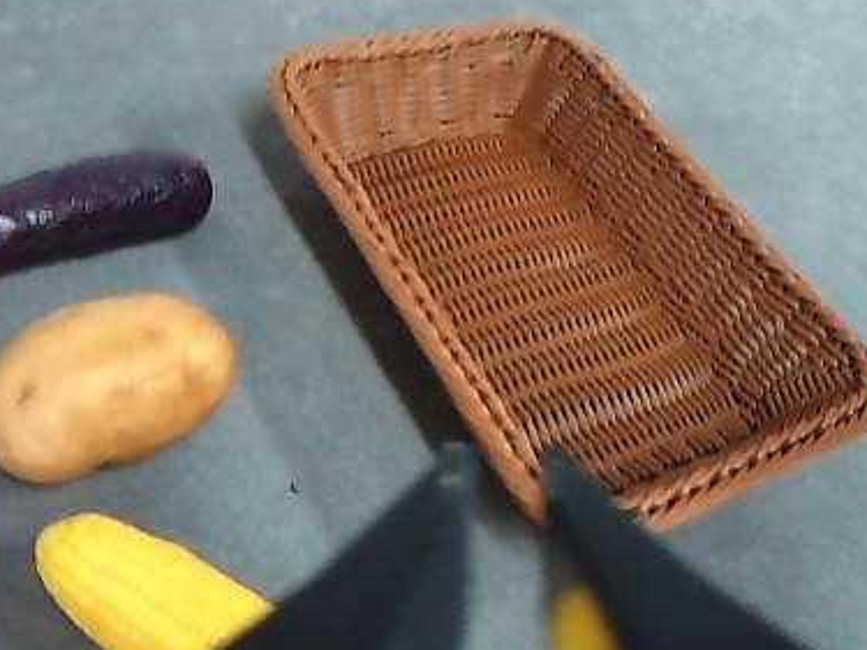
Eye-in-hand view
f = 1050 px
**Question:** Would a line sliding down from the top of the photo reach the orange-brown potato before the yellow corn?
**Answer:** yes

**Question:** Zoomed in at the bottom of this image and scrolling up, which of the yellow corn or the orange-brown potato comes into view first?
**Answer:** the yellow corn

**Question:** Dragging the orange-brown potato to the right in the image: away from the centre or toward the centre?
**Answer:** toward the centre

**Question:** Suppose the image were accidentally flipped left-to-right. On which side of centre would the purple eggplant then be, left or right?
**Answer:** right

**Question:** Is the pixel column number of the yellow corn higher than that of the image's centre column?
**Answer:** no

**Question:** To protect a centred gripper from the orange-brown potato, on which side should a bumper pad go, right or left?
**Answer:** left

